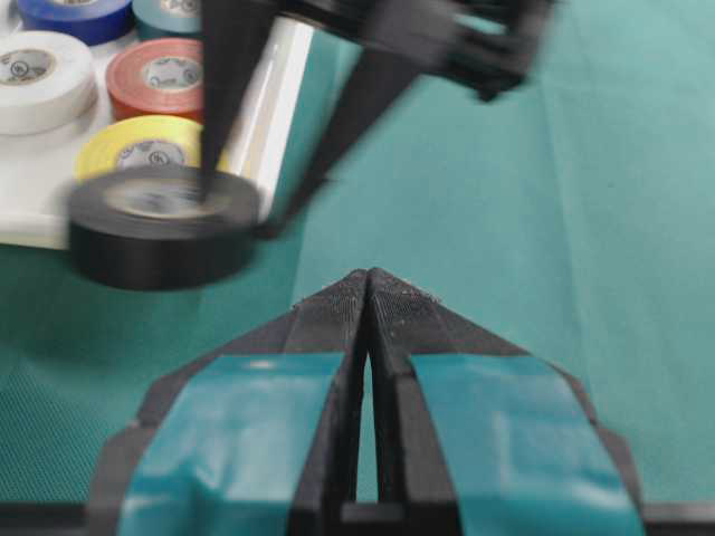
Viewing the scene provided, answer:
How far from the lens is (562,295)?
0.32 meters

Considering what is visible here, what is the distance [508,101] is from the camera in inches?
16.78

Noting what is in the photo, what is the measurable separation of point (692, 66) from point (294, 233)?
0.32 meters

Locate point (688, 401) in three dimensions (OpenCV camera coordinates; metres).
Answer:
(0.141, 0.057, 0.292)

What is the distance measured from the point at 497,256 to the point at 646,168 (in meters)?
0.12

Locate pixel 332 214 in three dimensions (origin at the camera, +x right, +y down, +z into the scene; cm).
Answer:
(-0.6, -2.4, 34.6)

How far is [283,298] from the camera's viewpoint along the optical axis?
308 millimetres

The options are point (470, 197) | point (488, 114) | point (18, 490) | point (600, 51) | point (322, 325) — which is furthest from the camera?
point (600, 51)

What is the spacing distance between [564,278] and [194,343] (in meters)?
0.17

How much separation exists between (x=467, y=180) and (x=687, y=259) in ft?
0.38

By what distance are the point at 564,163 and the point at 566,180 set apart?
1.5 centimetres

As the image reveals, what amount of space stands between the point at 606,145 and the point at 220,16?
28.3 cm

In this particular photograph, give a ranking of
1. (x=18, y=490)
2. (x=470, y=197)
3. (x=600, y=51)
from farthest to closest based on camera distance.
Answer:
(x=600, y=51) > (x=470, y=197) > (x=18, y=490)

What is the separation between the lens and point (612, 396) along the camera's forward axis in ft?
0.95

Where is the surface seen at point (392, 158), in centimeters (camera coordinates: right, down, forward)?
(2.5, -5.6, 38.0)

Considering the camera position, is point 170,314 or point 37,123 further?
point 37,123

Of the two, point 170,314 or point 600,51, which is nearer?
point 170,314

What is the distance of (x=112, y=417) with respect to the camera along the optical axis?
264mm

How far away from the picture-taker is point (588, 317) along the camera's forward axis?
31.7 cm

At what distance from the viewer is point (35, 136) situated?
1.205ft

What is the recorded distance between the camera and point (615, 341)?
309 millimetres

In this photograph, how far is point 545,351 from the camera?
0.989ft

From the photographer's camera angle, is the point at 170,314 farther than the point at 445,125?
No
